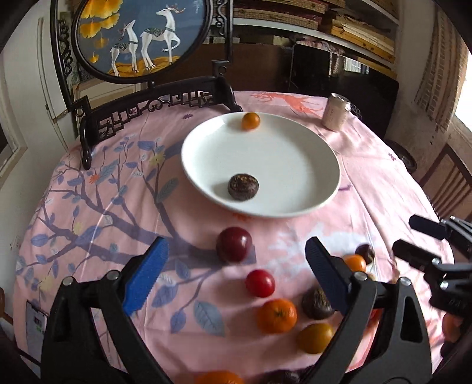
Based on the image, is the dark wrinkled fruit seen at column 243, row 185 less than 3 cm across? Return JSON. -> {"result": false}
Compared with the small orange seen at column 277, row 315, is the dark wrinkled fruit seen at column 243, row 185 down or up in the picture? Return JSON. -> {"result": "up"}
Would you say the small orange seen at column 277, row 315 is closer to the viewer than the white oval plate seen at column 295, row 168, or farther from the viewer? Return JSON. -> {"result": "closer"}
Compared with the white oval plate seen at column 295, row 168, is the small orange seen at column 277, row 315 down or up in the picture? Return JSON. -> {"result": "down"}
